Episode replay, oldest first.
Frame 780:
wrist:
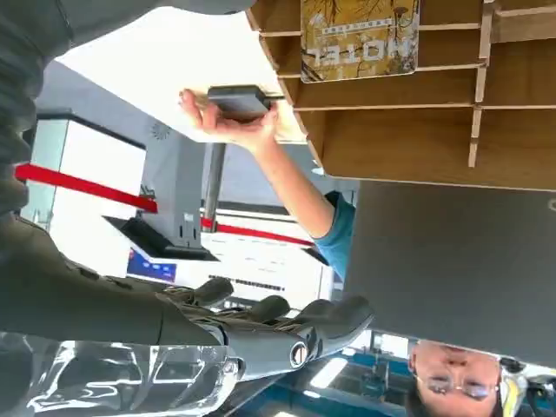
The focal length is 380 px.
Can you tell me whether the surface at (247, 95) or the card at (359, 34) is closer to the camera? card at (359, 34)
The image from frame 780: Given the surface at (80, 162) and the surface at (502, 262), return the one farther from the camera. surface at (80, 162)
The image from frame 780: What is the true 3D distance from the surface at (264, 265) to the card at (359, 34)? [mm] 6970
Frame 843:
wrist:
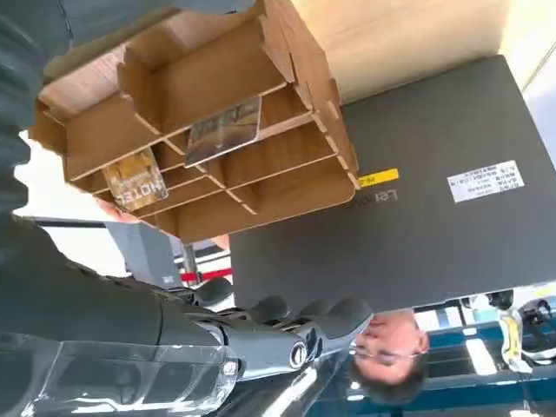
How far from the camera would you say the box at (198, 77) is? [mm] 260
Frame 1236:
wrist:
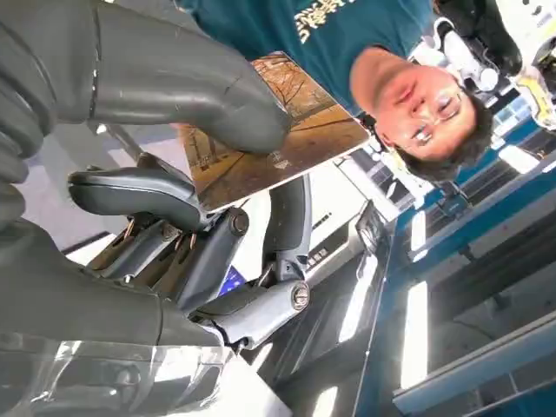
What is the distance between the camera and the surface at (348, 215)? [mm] 6828
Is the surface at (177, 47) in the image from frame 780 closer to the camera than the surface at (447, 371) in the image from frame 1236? Yes.
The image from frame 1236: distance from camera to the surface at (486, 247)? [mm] 3955
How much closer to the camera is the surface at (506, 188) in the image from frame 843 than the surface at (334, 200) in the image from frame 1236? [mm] 6554
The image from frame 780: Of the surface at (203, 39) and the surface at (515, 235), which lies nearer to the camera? surface at (515, 235)
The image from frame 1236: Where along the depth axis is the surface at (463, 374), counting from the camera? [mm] 2263
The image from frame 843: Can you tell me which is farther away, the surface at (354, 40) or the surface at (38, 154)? surface at (38, 154)
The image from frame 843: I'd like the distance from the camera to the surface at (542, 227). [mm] 352
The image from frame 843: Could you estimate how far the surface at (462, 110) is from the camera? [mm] 414
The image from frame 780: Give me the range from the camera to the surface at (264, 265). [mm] 7040
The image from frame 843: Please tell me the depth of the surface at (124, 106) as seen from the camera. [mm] 287
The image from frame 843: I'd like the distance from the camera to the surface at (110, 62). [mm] 270
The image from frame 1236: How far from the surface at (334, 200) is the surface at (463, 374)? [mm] 4811
